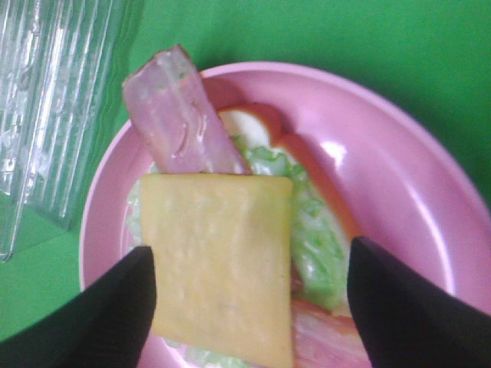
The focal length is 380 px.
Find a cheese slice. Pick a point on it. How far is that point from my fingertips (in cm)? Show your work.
Where the fingertips would meet: pixel (246, 269), depth ≈ 12.0 cm
Cheese slice: pixel (215, 229), depth ≈ 17.6 cm
Ahead = object depth − fingertip depth = 17.6 − 12.0 = 5.6 cm
Right of the fingertips ≈ -1.4 cm
Down from the fingertips ≈ -0.4 cm
Distance = √(ahead² + right² + down²) = √(5.6² + (-1.4)² + (-0.4)²) = 5.8 cm
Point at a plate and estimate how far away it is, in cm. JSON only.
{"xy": [411, 198], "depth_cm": 16.1}
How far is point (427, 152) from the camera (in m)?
0.14
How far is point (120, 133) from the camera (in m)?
0.20
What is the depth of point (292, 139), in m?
0.18
